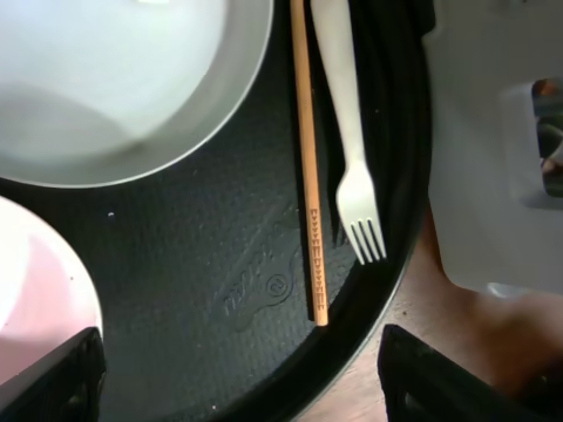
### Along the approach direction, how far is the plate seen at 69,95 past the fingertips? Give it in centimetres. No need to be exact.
12 centimetres

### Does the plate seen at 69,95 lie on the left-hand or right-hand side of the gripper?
left

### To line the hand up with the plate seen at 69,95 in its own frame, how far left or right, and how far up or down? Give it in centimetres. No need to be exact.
left 8 centimetres, up 4 centimetres

